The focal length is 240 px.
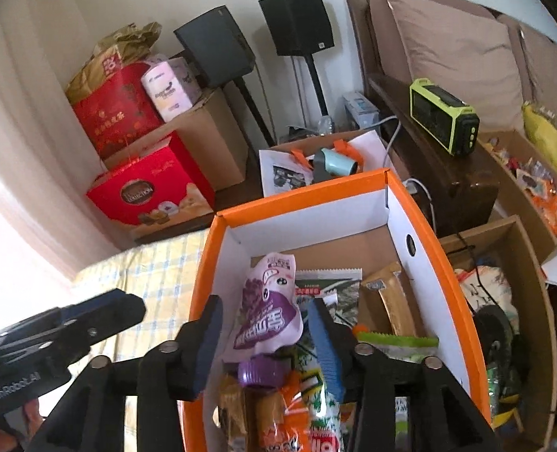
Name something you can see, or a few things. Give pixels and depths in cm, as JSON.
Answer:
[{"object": "purple grape-jelly pouch", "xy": [267, 308], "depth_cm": 17.8}, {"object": "green radio", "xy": [444, 116], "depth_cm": 29.4}, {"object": "orange box", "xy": [302, 198], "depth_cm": 21.9}]

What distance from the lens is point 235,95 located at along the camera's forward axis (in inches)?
30.53

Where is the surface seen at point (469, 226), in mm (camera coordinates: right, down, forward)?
(318, -5, 311)

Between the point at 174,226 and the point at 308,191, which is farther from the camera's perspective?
the point at 174,226

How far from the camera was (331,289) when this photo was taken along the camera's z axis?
0.208 metres

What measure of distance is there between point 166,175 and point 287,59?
0.600 metres

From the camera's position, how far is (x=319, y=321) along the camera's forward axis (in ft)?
0.330

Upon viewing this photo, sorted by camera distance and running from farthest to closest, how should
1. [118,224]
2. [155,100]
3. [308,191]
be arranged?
[118,224] > [155,100] > [308,191]

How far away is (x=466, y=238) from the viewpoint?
0.935 ft

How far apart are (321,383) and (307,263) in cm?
13.4

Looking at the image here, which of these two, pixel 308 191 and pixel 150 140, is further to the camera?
pixel 150 140

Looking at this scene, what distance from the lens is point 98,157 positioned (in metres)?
0.557

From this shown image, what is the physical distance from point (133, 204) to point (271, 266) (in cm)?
56.6

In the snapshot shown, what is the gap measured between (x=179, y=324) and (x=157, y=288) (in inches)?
2.92

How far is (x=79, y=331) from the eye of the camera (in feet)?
0.264

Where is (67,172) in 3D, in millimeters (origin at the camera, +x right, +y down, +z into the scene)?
(-568, -157, 462)

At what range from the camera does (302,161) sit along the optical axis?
614 mm

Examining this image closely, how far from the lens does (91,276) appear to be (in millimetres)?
366
